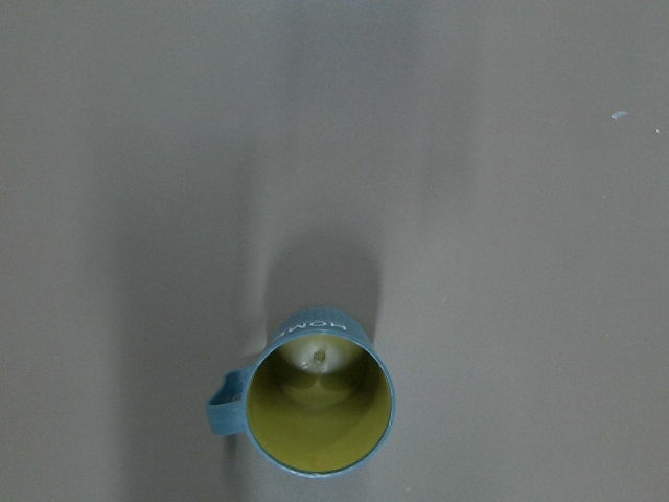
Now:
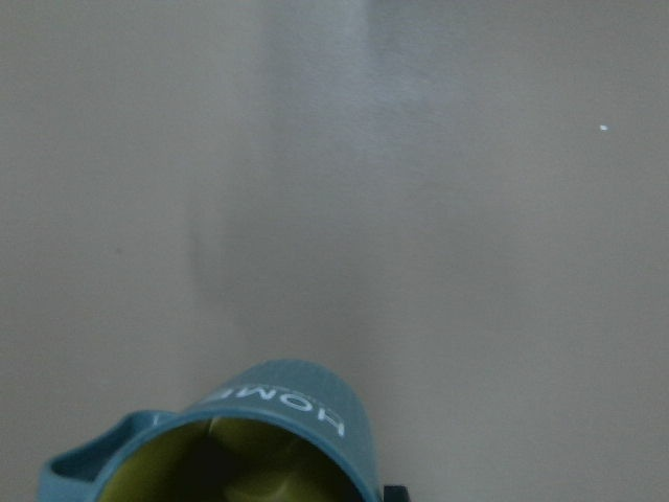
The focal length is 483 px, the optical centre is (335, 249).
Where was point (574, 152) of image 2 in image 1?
out of view
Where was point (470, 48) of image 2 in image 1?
out of view
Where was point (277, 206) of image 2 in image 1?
out of view
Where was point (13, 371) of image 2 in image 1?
out of view
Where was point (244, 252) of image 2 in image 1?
out of view
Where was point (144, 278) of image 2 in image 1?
out of view
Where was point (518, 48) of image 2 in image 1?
out of view
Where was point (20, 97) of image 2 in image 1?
out of view
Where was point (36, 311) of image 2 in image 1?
out of view
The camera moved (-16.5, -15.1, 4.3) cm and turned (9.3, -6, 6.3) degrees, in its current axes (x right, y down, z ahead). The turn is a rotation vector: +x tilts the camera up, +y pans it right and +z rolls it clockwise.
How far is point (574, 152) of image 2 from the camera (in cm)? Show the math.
Same point in image 1: out of view, so can't triangulate
Depth ≈ 34.2 cm
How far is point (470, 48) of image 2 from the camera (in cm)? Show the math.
Same point in image 1: out of view, so can't triangulate
Depth ≈ 35.6 cm
